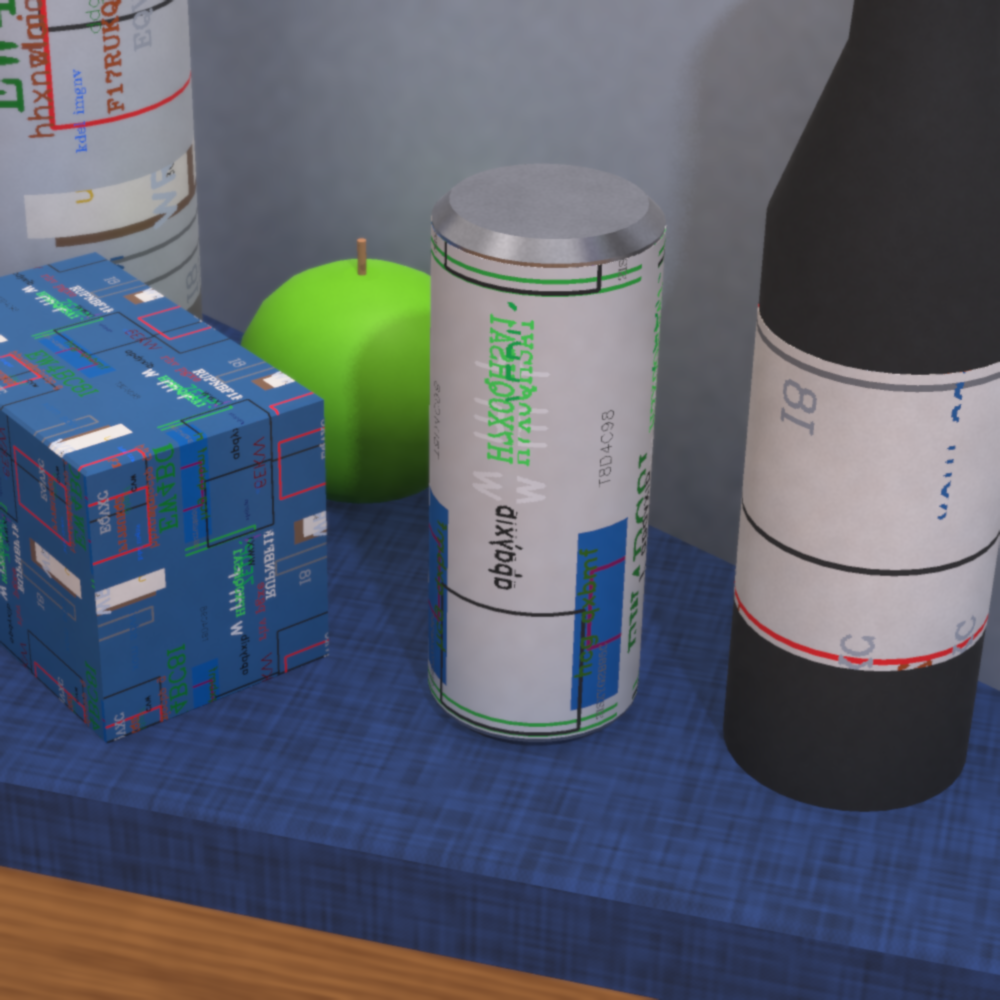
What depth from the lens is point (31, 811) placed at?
545 mm

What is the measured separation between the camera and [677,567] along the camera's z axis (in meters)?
0.632

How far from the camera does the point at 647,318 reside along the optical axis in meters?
0.509

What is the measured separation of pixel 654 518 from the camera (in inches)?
25.59

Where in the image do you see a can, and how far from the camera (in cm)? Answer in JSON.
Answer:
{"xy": [540, 447], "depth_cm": 51.2}

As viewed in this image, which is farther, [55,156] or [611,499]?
[55,156]

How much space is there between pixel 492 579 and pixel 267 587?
0.066 metres

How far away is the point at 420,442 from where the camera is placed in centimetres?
62.7

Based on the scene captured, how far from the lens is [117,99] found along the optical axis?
0.625 m

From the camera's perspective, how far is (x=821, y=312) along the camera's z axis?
481 millimetres

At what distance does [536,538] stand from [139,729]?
4.46 inches

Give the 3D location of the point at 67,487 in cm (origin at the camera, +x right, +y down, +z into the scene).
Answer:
(-10.0, -0.3, 52.6)

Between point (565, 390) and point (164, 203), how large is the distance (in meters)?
0.194

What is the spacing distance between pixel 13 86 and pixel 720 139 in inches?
7.52

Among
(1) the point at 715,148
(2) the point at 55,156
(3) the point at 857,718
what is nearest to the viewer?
(3) the point at 857,718

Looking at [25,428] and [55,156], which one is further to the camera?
[55,156]

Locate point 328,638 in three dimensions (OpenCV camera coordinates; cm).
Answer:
(-4.4, 3.6, 58.6)

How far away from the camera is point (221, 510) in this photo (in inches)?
21.49
